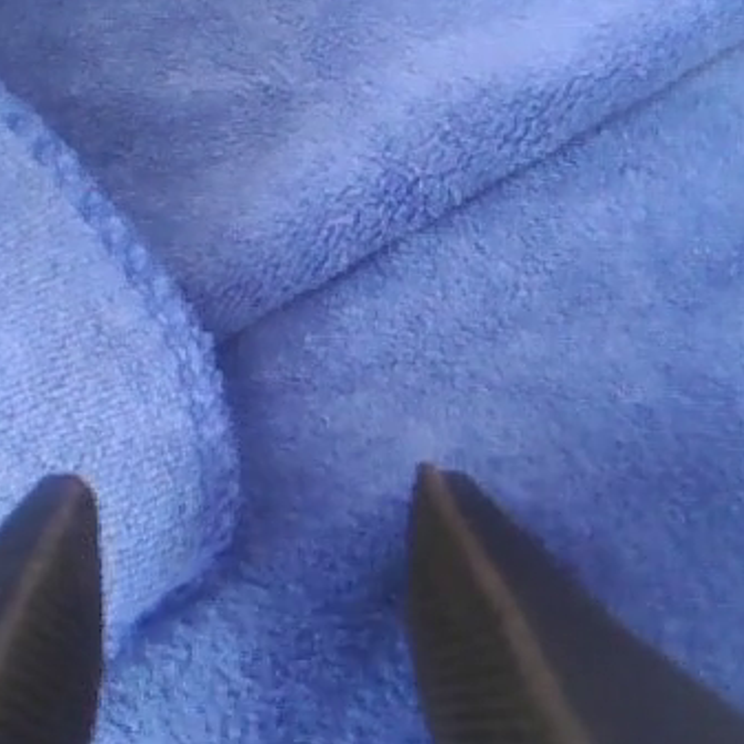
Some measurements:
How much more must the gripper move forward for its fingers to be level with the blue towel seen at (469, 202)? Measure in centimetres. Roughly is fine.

3 cm along the approach axis.

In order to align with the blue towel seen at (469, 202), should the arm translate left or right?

Right, no doubt.

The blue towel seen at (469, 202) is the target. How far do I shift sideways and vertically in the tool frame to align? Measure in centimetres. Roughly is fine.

The gripper should go 3 cm to the right and 3 cm up.

